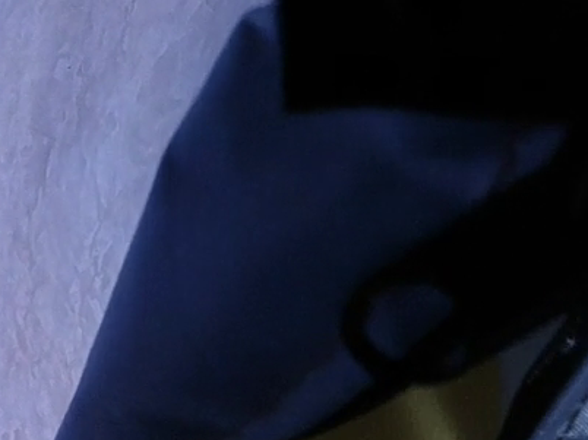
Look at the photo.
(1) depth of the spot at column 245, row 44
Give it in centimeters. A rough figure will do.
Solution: around 20 centimeters
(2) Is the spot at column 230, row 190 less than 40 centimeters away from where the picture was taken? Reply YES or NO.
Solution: YES
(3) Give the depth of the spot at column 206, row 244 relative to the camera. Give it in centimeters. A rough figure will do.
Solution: around 19 centimeters
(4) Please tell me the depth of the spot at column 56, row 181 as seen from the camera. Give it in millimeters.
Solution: around 272 millimeters
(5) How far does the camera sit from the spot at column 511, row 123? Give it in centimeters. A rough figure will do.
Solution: around 13 centimeters
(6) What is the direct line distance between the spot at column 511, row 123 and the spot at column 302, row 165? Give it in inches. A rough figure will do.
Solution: around 3 inches
